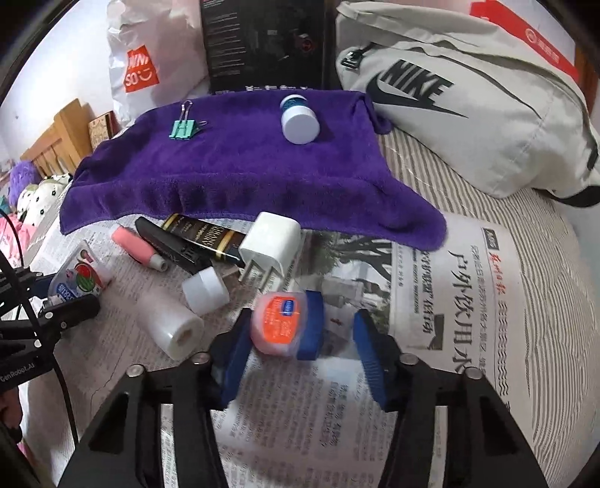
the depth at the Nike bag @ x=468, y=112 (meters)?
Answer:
0.152 m
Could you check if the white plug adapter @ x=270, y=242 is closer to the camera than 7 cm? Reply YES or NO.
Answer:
NO
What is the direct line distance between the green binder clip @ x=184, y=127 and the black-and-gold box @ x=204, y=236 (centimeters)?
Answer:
19.6 cm
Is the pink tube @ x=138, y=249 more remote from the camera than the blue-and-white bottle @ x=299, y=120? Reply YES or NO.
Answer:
NO
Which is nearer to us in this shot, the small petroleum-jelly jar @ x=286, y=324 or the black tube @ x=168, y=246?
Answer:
the small petroleum-jelly jar
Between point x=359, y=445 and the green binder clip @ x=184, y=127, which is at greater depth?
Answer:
the green binder clip @ x=184, y=127
